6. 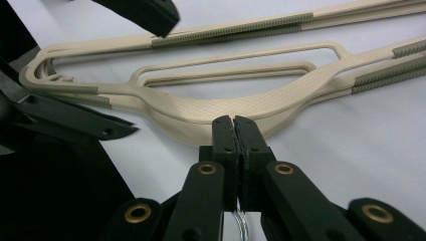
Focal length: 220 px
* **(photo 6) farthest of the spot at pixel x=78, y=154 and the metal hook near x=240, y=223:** the spot at pixel x=78, y=154
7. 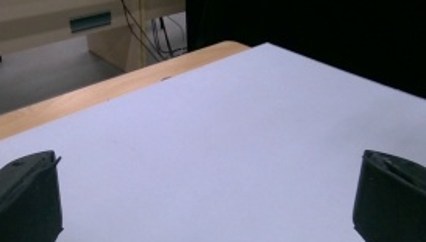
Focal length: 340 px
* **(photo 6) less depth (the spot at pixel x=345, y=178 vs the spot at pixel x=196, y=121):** the spot at pixel x=196, y=121
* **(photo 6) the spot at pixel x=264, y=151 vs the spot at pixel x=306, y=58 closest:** the spot at pixel x=264, y=151
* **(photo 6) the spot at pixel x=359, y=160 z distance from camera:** 14.2 cm
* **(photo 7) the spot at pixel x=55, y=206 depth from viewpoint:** 8.4 cm
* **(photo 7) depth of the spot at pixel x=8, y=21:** 126.5 cm
